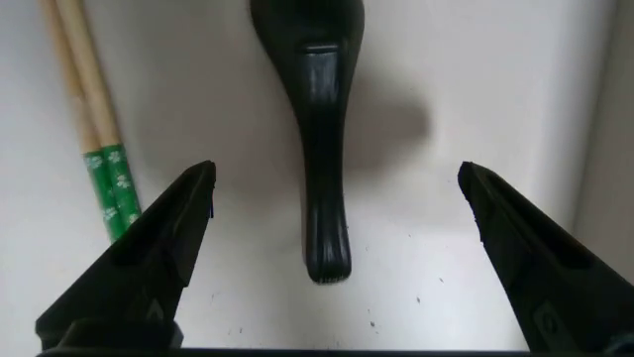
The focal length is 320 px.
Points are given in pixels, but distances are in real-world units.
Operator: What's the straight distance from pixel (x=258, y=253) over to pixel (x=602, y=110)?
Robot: approximately 0.188 metres
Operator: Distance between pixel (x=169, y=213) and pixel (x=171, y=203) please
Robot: approximately 0.004 metres
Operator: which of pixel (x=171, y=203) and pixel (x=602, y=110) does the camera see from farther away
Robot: pixel (x=602, y=110)
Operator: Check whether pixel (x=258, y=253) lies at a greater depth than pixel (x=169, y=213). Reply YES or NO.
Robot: YES
